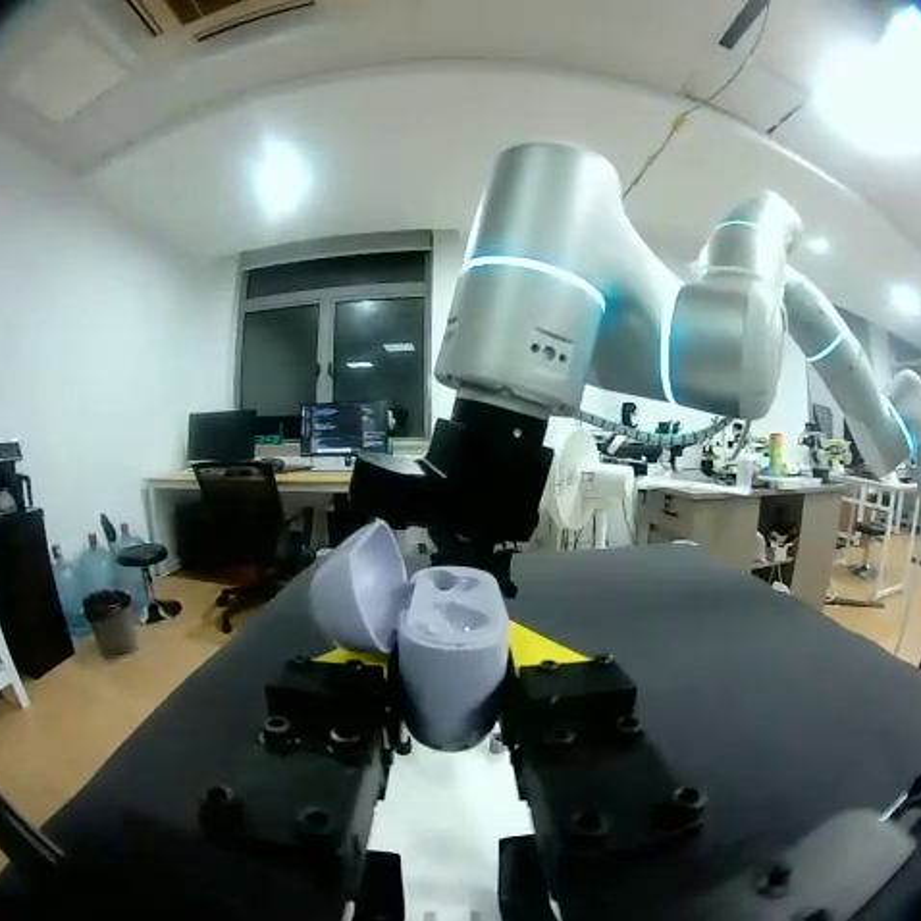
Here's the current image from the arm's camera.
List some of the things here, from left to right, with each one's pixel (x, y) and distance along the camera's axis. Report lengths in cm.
1. blue water bottle: [130, 580]; 168.0 cm
2. black stool: [143, 555]; 166.7 cm
3. computer monitor: [212, 436]; 241.6 cm
4. black office chair: [241, 501]; 169.9 cm
5. computer monitor: [274, 428]; 302.1 cm
6. computer monitor: [342, 428]; 236.9 cm
7. white fan: [578, 486]; 119.6 cm

